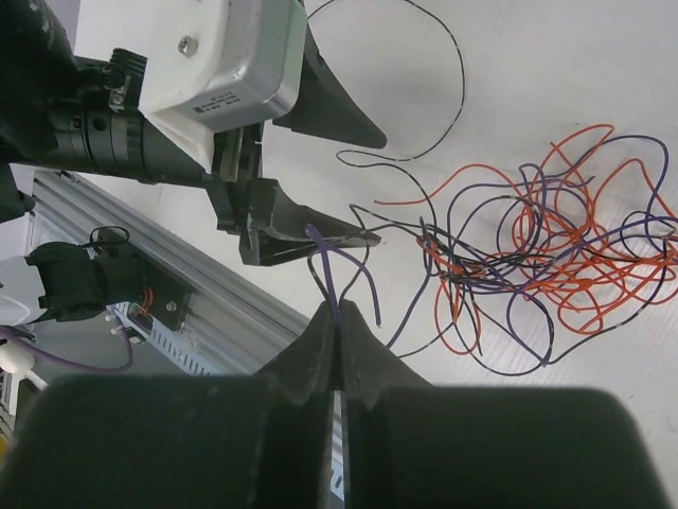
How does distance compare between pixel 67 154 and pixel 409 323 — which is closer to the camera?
pixel 67 154

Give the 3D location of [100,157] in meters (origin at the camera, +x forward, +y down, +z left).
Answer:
(0.206, -0.050, 0.124)

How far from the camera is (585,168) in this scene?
317mm

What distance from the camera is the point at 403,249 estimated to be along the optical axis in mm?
390

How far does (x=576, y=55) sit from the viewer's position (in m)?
0.315

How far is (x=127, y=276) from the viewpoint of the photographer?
0.527m

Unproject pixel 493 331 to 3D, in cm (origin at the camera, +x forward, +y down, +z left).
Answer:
(35.8, 6.5, -13.0)

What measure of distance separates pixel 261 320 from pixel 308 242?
24.5 cm

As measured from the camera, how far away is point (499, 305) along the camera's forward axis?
353mm

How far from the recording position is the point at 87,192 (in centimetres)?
62.6

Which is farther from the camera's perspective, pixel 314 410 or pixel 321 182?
pixel 321 182

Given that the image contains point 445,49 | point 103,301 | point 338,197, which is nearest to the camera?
point 445,49

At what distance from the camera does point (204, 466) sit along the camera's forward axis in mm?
29

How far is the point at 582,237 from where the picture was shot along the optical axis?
1.048 feet

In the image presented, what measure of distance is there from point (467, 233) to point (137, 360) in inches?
20.12

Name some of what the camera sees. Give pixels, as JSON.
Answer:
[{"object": "purple wire", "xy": [326, 266]}]

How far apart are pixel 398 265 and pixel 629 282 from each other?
18.4 centimetres

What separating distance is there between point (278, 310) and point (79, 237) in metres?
0.394
